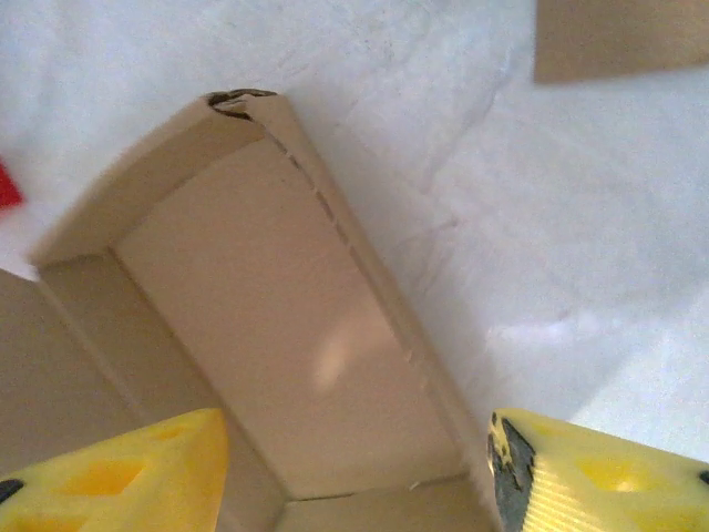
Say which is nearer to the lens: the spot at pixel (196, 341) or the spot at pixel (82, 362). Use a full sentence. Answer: Of the spot at pixel (196, 341) and the spot at pixel (82, 362), the lower depth value goes to the spot at pixel (82, 362).
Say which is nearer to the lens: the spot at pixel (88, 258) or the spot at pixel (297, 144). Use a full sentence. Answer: Of the spot at pixel (88, 258) and the spot at pixel (297, 144), the lower depth value goes to the spot at pixel (297, 144).
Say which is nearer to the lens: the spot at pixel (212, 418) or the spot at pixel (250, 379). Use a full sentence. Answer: Of the spot at pixel (212, 418) and the spot at pixel (250, 379), the lower depth value goes to the spot at pixel (212, 418).
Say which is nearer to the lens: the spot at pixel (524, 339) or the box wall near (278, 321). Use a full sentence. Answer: Of the spot at pixel (524, 339) and the box wall near (278, 321), the lower depth value goes to the spot at pixel (524, 339).
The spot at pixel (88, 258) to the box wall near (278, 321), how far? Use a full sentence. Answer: From the spot at pixel (88, 258) to the box wall near (278, 321) it is 0.11 m.
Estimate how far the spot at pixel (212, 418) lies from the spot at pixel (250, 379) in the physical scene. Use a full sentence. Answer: The 3D distance between the spot at pixel (250, 379) and the spot at pixel (212, 418) comes to 0.16 m.
